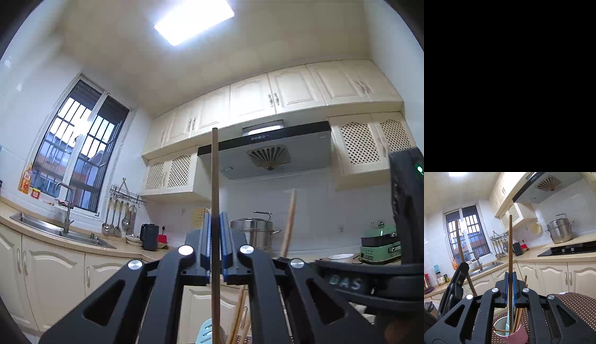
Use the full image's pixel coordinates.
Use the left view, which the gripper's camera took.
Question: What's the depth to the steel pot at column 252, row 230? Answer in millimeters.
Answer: approximately 869 millimeters

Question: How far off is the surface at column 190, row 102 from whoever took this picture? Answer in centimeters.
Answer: approximately 155.3 centimeters

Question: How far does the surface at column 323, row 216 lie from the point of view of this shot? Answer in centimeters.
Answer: approximately 93.6 centimeters

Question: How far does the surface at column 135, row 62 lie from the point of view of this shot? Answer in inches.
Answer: approximately 45.2 inches

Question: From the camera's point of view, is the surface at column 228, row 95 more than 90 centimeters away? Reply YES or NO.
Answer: YES

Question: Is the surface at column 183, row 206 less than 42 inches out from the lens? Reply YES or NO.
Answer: NO

